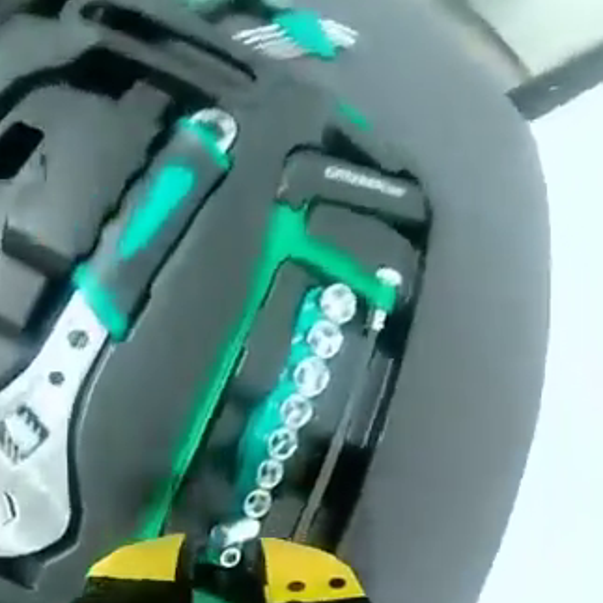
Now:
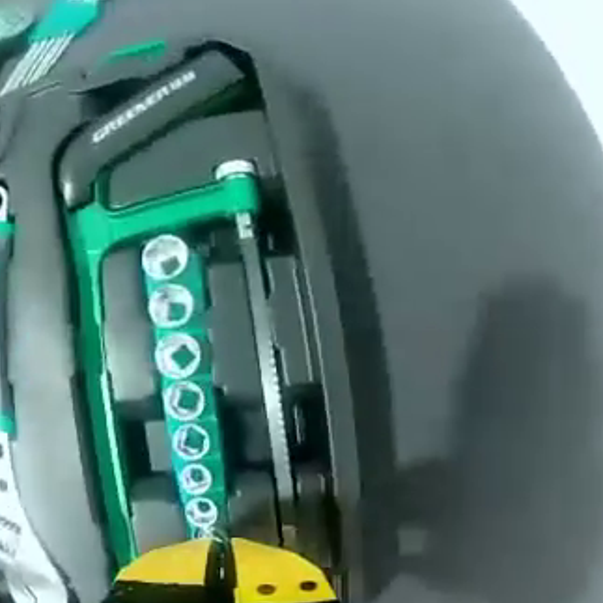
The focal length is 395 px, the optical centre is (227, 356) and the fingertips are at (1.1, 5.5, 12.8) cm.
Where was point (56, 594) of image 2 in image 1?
[51, 523]
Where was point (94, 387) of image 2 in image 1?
[223, 351]
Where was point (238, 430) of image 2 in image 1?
[303, 452]
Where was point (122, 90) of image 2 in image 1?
[351, 151]
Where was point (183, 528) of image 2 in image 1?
[226, 509]
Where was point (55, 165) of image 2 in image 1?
[286, 157]
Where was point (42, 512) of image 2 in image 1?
[93, 432]
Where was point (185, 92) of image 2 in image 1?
[393, 201]
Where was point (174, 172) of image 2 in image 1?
[355, 244]
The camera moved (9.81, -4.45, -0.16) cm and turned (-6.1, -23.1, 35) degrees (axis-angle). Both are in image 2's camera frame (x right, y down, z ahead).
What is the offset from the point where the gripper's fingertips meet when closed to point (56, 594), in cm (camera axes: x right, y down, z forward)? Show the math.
In image 1: (51, 523)
Lens distortion: too large to triangulate
Estimated depth ≈ 13.3 cm
Right of the camera ≈ -7.2 cm
Down from the camera ≈ 10.0 cm
Offset = (right, down, depth) − fingertips = (-7.2, 10.0, 13.3) − (1.1, 5.5, 12.8) = (-8.3, 4.5, 0.5) cm
If I closed now, would that point be between the fingertips? no
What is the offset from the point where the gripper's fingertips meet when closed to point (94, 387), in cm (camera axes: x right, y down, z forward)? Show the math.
In image 1: (223, 351)
Lens distortion: small
With the camera's turn undone = (223, 351) rotated by (6.1, 23.1, -35) degrees = (365, 262)
Parallax in x = 365 − 94 = 271 px
Pixels from centre = 365 − 227 = 138 px
Depth = (focal length × move right − pixels from centre × move ahead) / parallax = (395 × 9.81 − 138 × (-0.16)) / 271 = (3874.95 − (-22.08)) / 271 = 3897.03 / 271 = 14.4 cm
Right of the camera ≈ -5.1 cm
Down from the camera ≈ 1.2 cm
Offset = (right, down, depth) − fingertips = (-5.1, 1.2, 14.4) − (1.1, 5.5, 12.8) = (-6.2, -4.3, 1.6) cm
If I closed now, would that point be between the fingertips? no
